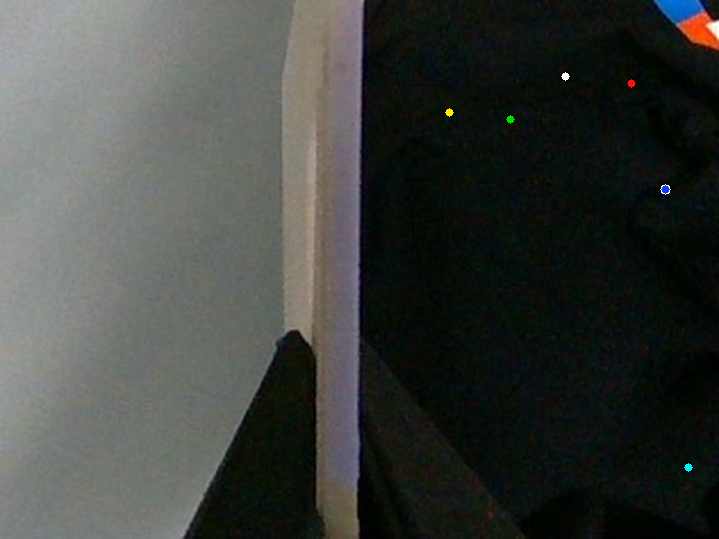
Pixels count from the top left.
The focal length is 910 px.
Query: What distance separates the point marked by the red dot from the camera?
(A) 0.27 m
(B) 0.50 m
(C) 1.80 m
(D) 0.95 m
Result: (A) 0.27 m
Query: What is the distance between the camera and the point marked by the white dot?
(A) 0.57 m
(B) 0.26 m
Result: (B) 0.26 m
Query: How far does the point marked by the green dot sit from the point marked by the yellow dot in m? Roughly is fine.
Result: 0.02 m
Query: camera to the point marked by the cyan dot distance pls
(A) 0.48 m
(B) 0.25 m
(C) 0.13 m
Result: (B) 0.25 m
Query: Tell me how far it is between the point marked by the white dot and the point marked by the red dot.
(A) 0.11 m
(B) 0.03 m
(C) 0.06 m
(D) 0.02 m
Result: (D) 0.02 m
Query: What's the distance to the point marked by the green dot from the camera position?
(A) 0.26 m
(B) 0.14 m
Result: (A) 0.26 m
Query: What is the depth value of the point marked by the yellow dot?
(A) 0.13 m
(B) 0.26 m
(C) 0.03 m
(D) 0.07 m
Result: (B) 0.26 m
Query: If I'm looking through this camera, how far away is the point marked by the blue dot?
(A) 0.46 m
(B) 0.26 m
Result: (B) 0.26 m
